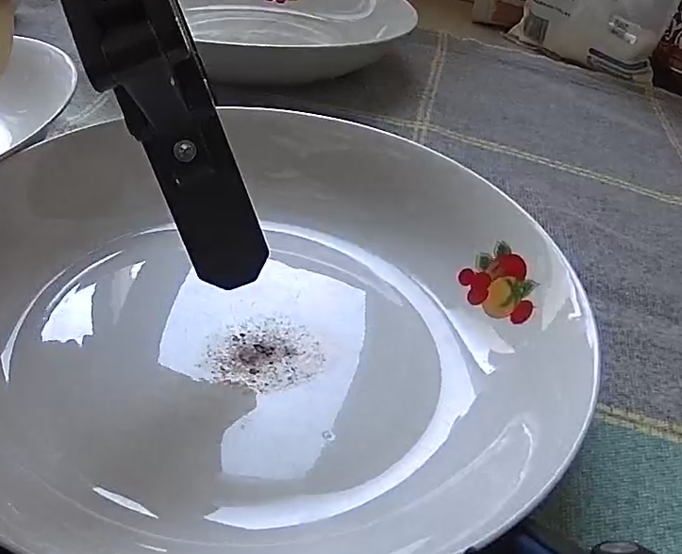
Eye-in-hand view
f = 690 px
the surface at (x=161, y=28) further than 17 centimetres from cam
no
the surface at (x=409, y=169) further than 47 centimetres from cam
no
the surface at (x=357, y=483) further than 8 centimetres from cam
yes
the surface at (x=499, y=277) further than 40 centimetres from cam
no
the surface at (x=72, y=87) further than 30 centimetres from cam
no
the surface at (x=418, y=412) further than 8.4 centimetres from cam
yes
